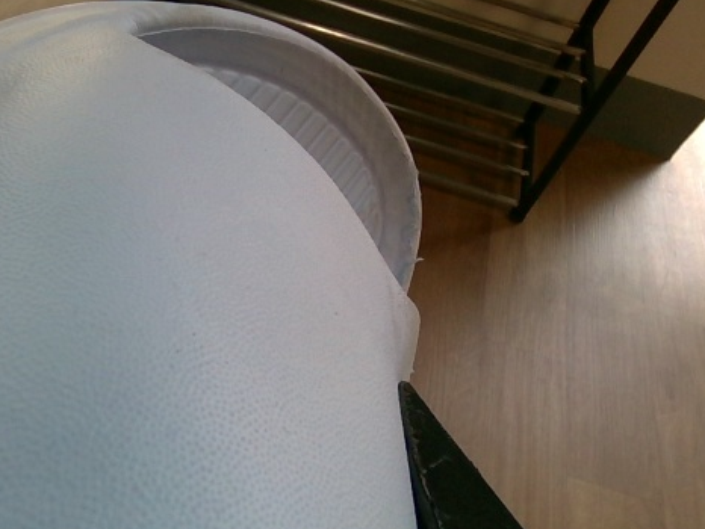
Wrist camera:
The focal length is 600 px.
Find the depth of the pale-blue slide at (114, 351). 6.1 cm.
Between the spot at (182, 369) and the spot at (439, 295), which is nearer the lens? The spot at (182, 369).
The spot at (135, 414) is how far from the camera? 6.0 cm.
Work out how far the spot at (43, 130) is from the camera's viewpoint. 7.2 cm.
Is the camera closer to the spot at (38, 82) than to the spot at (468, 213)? Yes.
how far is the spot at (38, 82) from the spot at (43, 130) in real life 1.0 cm.
